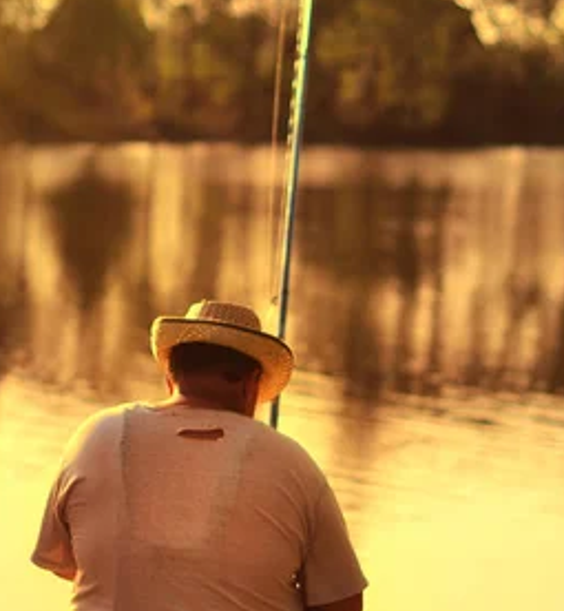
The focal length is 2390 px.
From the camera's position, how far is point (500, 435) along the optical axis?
17.7 meters

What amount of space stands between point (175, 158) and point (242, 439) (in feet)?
225

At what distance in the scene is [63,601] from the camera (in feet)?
33.9

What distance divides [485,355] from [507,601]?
40.1 ft

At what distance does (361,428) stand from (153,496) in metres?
13.3

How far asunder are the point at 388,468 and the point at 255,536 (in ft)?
36.9

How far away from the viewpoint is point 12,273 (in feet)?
99.7

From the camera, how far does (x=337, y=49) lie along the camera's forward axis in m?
78.5

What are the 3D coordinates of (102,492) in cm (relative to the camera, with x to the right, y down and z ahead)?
(-34, 36, 453)

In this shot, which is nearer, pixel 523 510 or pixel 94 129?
pixel 523 510

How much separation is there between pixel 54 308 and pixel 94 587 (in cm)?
2170

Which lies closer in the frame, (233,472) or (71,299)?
(233,472)

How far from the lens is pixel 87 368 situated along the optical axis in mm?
20899

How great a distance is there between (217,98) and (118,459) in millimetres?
74529

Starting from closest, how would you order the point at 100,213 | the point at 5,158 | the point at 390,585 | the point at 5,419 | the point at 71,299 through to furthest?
the point at 390,585, the point at 5,419, the point at 71,299, the point at 100,213, the point at 5,158

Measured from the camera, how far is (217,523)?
451 centimetres

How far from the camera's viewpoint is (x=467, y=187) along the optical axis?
193ft

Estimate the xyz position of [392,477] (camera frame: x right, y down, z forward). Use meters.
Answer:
(0.71, 1.10, 15.29)

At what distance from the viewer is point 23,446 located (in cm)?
1580

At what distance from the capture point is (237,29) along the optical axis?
7875cm

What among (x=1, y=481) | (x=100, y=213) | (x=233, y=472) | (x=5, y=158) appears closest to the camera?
(x=233, y=472)

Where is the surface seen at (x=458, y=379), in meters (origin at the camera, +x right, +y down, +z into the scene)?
(1.59, 0.66, 21.47)

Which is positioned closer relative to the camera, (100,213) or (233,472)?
(233,472)
